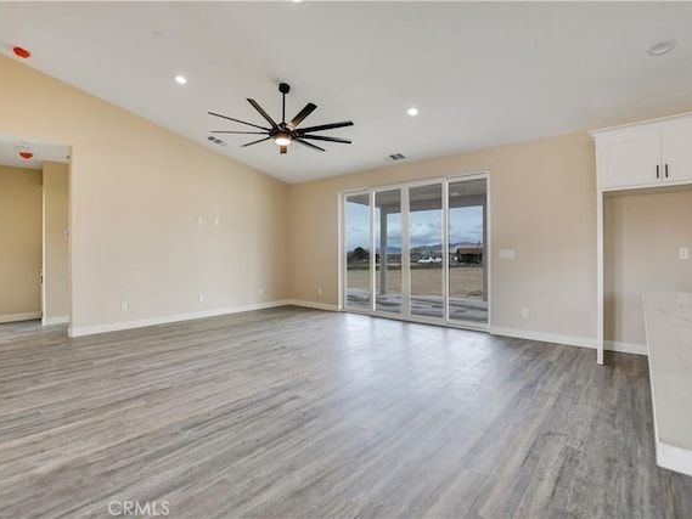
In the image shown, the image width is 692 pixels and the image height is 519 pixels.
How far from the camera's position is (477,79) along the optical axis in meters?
3.75

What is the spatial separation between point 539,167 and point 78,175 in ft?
22.6

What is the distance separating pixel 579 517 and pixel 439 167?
5.19 m

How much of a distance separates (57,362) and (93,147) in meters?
3.33

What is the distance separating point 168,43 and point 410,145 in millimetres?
3567

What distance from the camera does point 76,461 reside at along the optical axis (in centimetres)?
208

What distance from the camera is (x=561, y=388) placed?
3214 millimetres

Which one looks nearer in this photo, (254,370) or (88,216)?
(254,370)

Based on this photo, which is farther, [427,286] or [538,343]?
[427,286]

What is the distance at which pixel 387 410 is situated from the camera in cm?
276

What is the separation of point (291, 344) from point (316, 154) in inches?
141

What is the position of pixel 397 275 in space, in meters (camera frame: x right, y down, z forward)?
(0.99, 0.31, 6.62)

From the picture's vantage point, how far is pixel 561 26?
2.91m

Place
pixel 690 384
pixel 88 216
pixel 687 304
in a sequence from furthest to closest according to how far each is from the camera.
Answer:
1. pixel 88 216
2. pixel 687 304
3. pixel 690 384

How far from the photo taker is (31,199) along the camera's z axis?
6.73m

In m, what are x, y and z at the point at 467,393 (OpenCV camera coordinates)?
(1.09, 1.20, 3.08)

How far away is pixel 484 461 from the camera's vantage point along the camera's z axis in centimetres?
209

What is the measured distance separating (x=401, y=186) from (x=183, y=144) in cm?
421

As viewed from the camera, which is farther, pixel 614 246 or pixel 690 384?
pixel 614 246

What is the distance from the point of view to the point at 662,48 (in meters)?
3.02

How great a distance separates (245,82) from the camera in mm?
4396

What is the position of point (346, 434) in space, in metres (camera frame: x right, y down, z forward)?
(0.00, 1.23, 2.40)

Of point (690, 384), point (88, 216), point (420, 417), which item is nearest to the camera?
point (690, 384)
